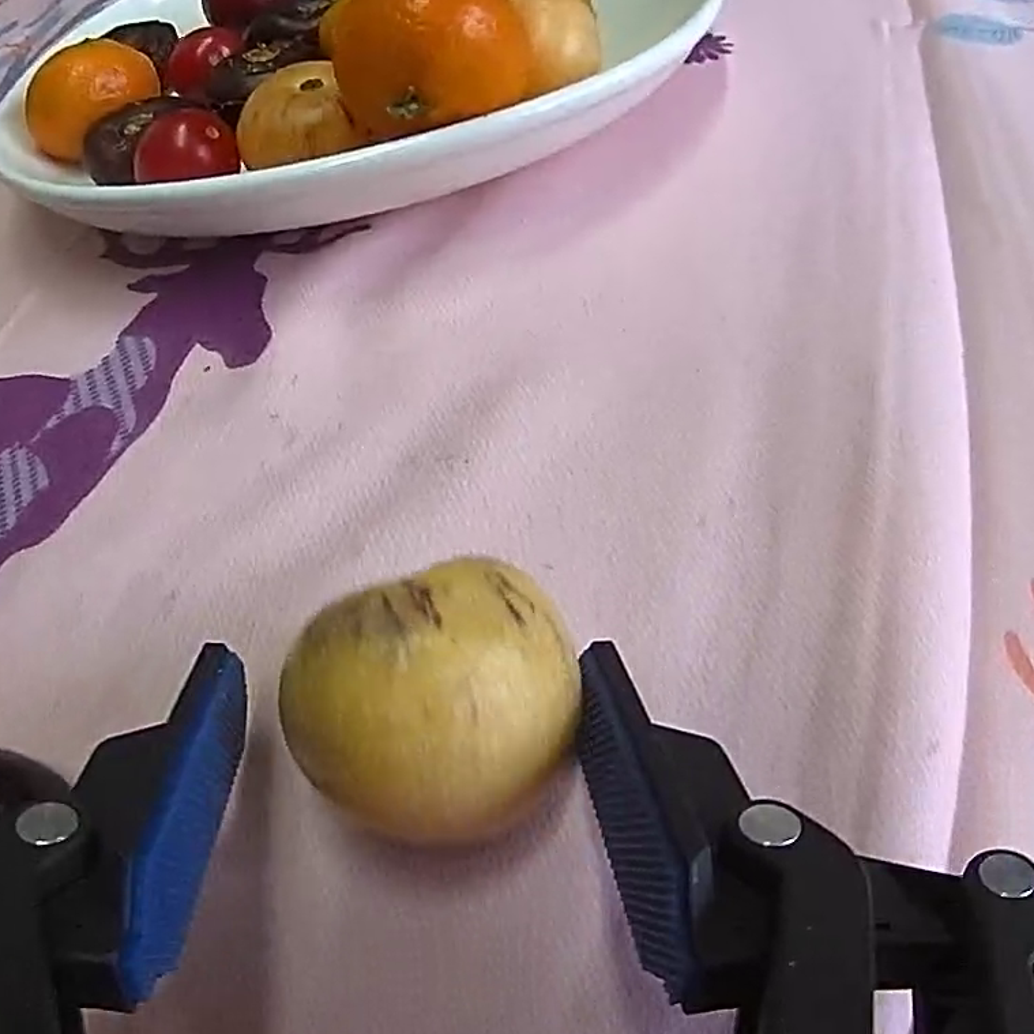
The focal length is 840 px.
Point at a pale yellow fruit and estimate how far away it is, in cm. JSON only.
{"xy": [425, 694], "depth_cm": 9.8}
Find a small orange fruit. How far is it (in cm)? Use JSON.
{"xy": [85, 79], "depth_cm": 23.9}
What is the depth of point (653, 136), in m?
0.219
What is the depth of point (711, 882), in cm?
7.0
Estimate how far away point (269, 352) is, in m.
0.192
